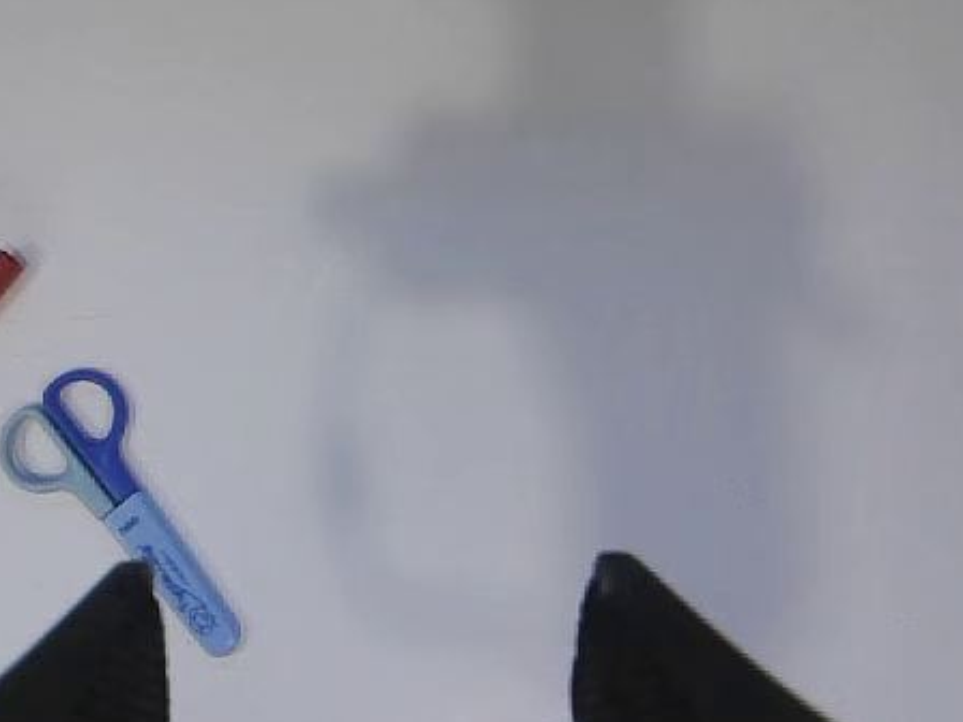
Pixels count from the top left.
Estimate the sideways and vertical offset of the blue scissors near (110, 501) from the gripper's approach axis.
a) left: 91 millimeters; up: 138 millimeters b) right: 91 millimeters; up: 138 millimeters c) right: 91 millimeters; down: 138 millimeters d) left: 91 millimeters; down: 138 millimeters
d
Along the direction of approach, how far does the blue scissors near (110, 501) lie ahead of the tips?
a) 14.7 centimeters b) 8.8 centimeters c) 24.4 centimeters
c
